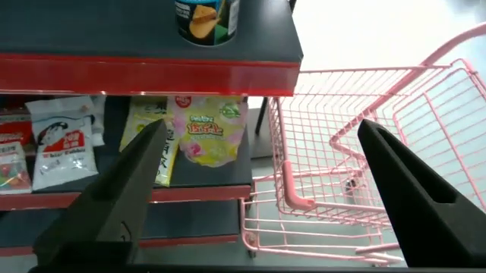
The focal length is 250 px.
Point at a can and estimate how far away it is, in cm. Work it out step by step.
Location: (206, 17)
Opposite edges: (177, 23), (237, 23)
Apparent span = 237 - 177 = 60 px
Actual span ≈ 6.1 cm
Distance = focal length × actual span / apparent span = 250 × 6.1 / 60 = 25.4 cm
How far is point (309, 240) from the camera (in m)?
1.07
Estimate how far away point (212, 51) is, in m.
0.26
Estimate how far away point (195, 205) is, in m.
0.97
